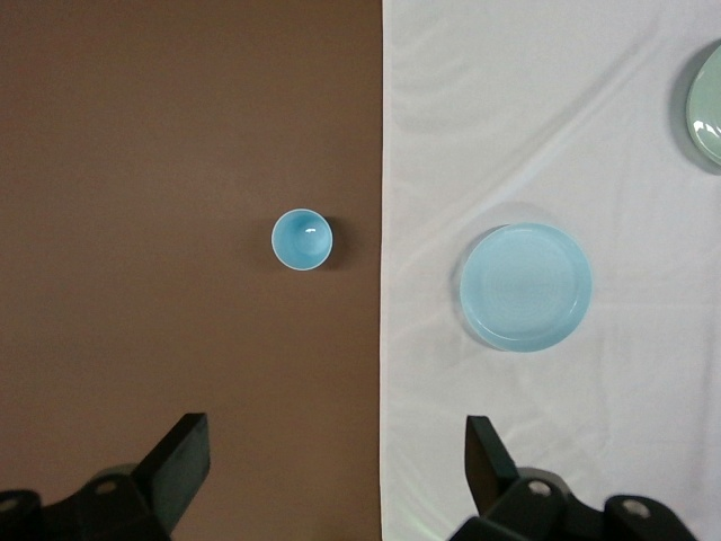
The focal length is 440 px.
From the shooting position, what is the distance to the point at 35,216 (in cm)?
63.2

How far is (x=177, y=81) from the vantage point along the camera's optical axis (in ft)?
1.985

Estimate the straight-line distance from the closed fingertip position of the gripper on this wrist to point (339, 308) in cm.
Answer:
47.3

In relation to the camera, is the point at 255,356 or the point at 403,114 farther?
the point at 255,356

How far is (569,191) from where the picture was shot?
60.8 centimetres

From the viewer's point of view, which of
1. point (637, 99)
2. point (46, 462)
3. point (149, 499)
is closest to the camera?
point (149, 499)

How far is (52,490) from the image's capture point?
2.234 ft

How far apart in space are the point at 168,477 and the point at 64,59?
70.4cm

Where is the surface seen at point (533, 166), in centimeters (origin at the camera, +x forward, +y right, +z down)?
(60.5, 23.6, -15.2)

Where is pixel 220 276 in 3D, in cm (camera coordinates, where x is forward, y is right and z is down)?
(63.6, -21.0, 0.2)

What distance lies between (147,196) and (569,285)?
61.8cm

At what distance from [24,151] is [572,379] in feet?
2.825

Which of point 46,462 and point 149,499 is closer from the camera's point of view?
point 149,499

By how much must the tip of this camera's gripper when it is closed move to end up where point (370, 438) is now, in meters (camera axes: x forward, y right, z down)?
(0.494, 0.019, 0.185)

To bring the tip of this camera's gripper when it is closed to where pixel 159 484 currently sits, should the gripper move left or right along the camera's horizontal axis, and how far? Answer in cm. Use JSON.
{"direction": "left", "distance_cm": 4.5}

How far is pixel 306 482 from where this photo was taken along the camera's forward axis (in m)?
0.670

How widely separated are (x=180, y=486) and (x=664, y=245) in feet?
2.265

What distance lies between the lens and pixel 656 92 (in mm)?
590

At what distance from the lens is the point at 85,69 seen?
1.990 ft

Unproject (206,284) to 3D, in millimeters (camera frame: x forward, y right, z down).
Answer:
(638, -230, 13)

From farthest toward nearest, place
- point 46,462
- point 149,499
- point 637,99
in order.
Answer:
1. point 46,462
2. point 637,99
3. point 149,499

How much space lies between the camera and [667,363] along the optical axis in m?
0.632

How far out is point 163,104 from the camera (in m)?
0.609

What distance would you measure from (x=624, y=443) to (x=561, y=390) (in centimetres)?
12.8

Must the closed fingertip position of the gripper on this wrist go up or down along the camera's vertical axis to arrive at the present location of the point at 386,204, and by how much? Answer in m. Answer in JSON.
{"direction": "up", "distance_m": 0.162}

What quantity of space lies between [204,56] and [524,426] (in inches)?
27.68

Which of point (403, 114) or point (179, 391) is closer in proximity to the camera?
point (403, 114)
